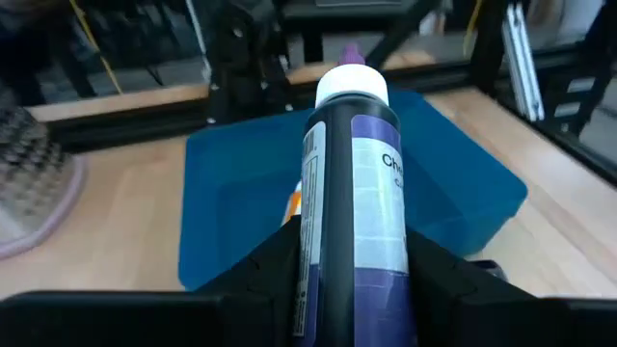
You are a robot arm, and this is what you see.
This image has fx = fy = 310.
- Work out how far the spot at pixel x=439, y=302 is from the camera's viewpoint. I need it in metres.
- Approx. 0.066 m
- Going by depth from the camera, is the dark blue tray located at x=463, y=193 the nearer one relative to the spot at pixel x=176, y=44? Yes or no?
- Yes
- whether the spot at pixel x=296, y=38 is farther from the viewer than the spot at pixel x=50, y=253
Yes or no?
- Yes
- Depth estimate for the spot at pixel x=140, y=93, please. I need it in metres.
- Approx. 0.554 m
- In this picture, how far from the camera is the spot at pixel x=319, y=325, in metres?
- Approx. 0.072 m
